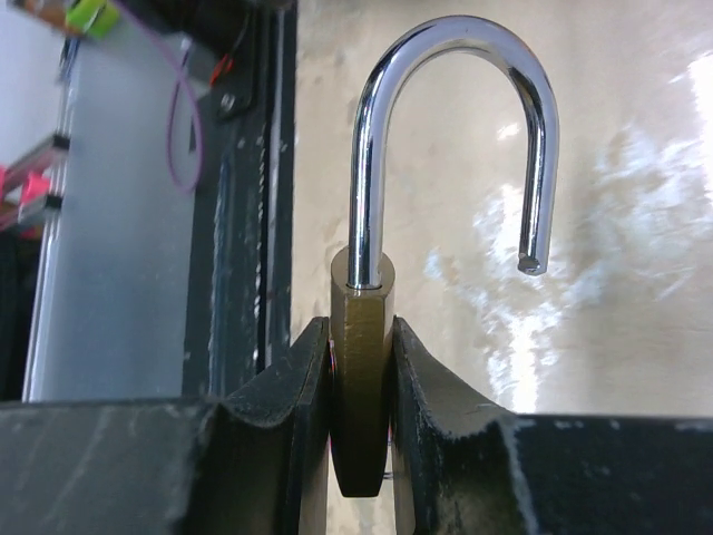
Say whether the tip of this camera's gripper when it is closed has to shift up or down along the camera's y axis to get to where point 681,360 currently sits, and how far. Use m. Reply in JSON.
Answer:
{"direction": "down", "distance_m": 0.025}

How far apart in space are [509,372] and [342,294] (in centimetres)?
20.1

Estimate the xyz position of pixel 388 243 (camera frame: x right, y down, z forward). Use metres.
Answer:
(0.017, -0.023, 0.334)

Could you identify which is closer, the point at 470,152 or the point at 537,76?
the point at 537,76

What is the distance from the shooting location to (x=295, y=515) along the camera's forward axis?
6.4 centimetres

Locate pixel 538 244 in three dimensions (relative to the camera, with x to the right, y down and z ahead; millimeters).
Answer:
(50, -8, 125)

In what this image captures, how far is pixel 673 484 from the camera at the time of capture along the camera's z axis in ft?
0.10

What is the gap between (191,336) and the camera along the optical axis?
459 millimetres

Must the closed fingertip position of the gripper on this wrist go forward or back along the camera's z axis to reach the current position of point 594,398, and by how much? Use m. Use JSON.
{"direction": "forward", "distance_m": 0.087}

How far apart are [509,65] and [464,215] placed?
0.20 meters

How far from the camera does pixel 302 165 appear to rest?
0.40m

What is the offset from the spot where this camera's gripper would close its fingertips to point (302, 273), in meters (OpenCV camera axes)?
(-0.053, -0.019, 0.235)

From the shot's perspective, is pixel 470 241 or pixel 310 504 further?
pixel 470 241

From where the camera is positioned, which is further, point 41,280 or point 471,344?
point 41,280

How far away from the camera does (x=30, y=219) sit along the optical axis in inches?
28.08

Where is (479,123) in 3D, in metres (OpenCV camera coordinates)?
(0.079, -0.104, 0.301)

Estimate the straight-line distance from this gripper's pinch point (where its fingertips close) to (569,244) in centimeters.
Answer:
16.5

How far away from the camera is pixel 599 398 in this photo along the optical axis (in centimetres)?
23.5

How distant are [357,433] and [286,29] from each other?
458mm

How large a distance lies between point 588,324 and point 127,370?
0.51 metres

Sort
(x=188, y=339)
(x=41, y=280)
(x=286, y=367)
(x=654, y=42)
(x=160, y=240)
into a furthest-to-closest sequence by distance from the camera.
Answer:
(x=41, y=280) > (x=160, y=240) > (x=188, y=339) > (x=654, y=42) > (x=286, y=367)

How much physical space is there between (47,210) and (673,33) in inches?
32.98

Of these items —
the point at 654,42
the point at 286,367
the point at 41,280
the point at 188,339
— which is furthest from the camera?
the point at 41,280

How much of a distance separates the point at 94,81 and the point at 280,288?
1.932ft

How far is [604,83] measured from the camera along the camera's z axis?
25.6 centimetres

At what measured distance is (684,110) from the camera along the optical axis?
9.06 inches

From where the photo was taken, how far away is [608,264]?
0.24 meters
